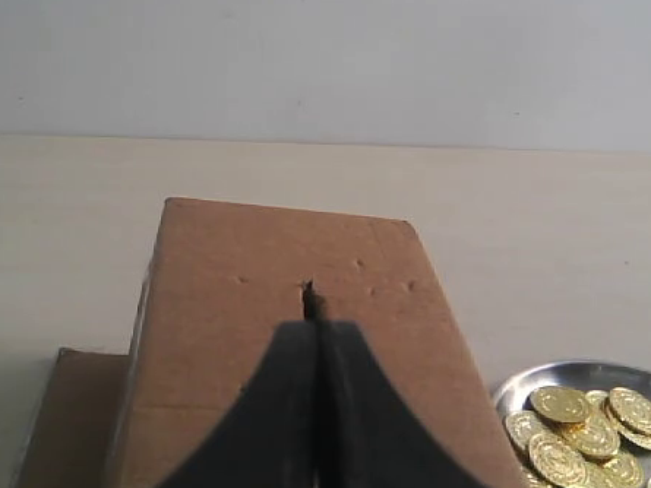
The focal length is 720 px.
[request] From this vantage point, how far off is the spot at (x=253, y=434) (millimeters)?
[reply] 83 millimeters
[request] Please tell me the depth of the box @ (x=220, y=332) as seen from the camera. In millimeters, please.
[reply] 286 millimeters
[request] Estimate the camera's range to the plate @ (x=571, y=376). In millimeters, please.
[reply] 458 millimeters
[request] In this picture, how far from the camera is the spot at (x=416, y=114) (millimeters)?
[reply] 740 millimeters
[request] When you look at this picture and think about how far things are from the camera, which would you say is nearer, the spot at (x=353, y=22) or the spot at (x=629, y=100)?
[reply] The spot at (x=353, y=22)
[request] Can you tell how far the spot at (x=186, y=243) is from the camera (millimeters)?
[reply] 335 millimeters
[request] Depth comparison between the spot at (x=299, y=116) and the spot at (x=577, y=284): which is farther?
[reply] The spot at (x=299, y=116)
